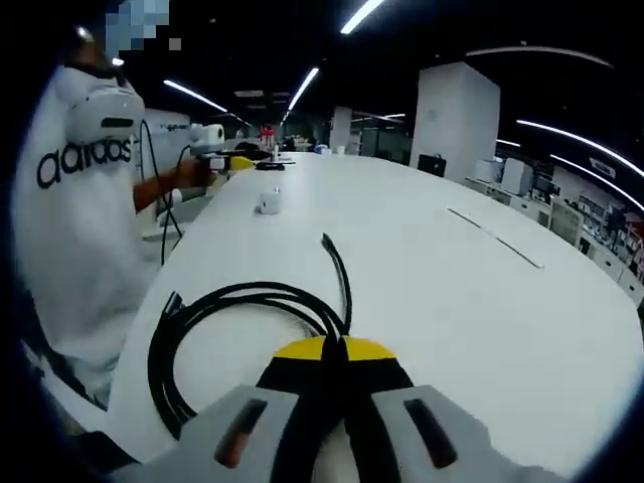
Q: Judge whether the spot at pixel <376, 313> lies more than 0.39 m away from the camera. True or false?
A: False
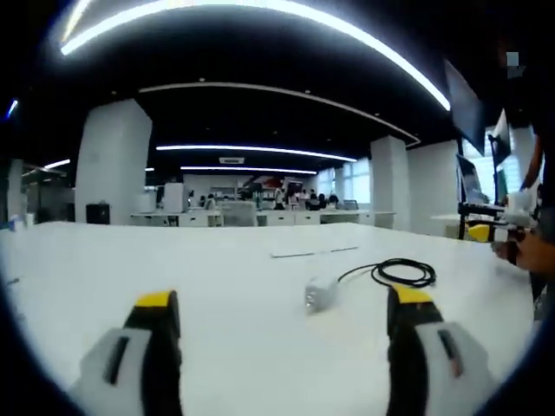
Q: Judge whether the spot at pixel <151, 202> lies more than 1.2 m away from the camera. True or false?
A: True
